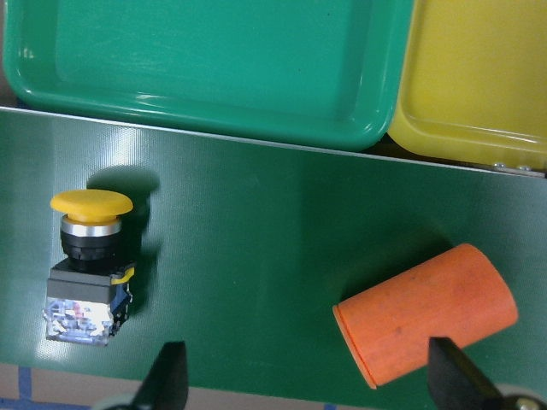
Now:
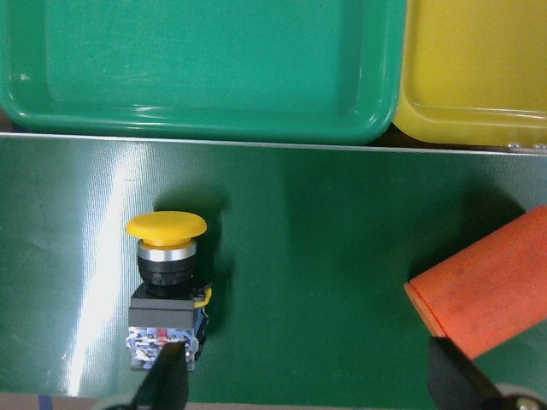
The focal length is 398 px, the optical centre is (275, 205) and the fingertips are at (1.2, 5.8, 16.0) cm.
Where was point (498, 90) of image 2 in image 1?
[493, 112]
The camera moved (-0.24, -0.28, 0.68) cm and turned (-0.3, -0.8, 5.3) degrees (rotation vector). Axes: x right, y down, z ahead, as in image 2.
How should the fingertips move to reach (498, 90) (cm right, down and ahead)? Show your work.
Match in image 1: (493, 112)
Lens distortion: small
Corrected for the turn = (493, 112) rotated by (0.3, 0.8, -5.3) degrees = (491, 89)
Parallax in x = 491 - 498 = -7 px, too small to triangulate
Depth by eye ≈ 26.4 cm
Right of the camera = (x - centre x) × depth / focal length = (498 - 275) × 26.4 / 398 = 14.8 cm
Down from the camera = (y - centre y) × depth / focal length = (90 - 205) × 26.4 / 398 = -7.6 cm
From the fingertips = (right, down, depth) - fingertips = (14.8, -7.6, 26.4) - (1.2, 5.8, 16.0) = (13.6, -13.4, 10.4) cm
Between the fingers? no
